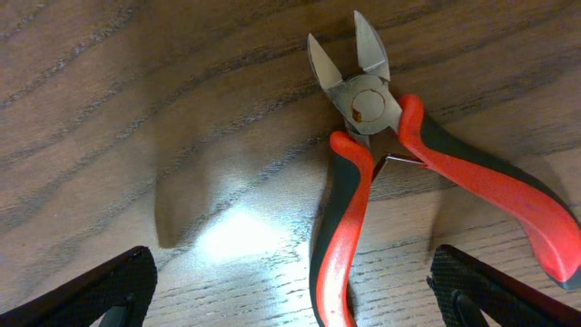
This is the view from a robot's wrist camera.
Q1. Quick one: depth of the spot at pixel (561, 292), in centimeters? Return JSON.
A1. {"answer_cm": 10.4}

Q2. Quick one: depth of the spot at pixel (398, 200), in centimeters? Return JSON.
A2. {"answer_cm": 9.3}

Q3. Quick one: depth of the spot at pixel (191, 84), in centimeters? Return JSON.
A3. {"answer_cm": 8.3}

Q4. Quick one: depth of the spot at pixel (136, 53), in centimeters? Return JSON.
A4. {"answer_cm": 8.1}

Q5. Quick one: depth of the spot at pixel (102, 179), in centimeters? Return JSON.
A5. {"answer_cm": 9.5}

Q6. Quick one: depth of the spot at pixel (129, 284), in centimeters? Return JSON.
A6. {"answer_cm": 8.1}

